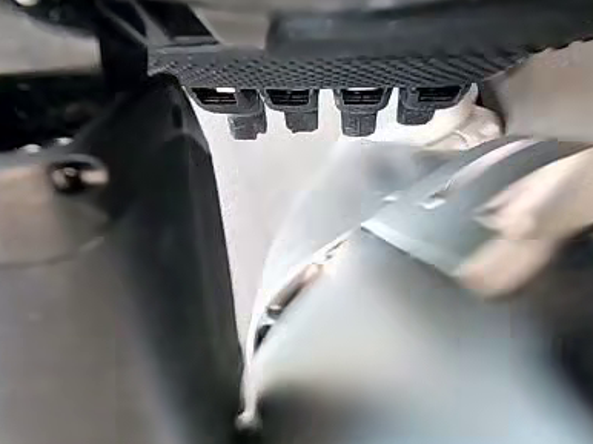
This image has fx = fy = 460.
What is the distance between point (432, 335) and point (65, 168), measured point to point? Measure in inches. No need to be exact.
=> approx. 2 inches
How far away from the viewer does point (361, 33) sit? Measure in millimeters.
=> approx. 62 millimeters
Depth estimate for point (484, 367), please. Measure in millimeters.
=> approx. 66 millimeters
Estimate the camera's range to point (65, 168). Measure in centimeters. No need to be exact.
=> approx. 4 centimeters
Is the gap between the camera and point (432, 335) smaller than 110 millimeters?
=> yes
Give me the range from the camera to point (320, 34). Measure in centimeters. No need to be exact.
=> approx. 7 centimeters
